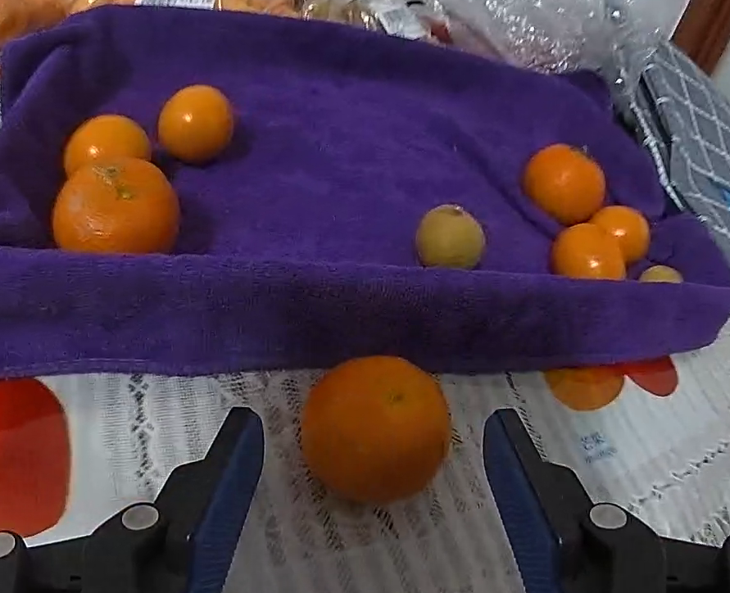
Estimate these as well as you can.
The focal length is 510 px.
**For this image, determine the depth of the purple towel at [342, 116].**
It's 25.9 cm away.

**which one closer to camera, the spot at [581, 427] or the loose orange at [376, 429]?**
It looks like the loose orange at [376, 429] is nearer.

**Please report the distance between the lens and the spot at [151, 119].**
Depth: 21.4 cm.

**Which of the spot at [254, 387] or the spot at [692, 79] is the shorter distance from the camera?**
Looks like the spot at [254, 387].

